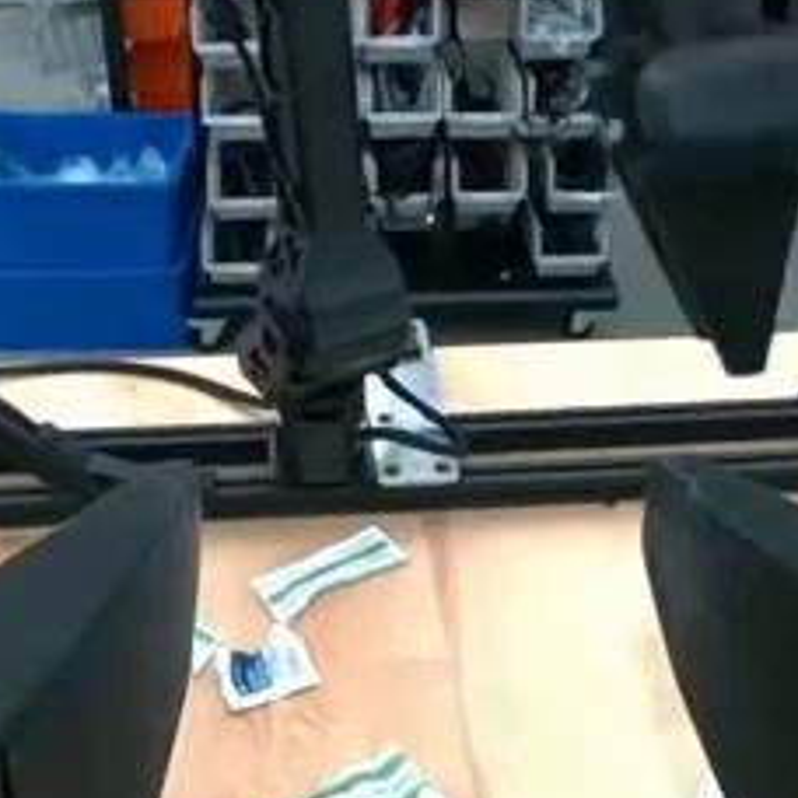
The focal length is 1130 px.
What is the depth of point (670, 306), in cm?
266.4
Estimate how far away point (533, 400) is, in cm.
78.9
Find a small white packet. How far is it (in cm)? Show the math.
Pixel: (260, 673)
Opposite edges: (222, 684), (311, 651)
Size in pixels = √((311 − 222)² + (684 − 651)²) = 95 px
Actual size ≈ 4.9 cm
Distance = focal length × actual size ÷ size in pixels = 1130 × 4.9 ÷ 95 = 58.3 cm
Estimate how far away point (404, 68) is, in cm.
236.4
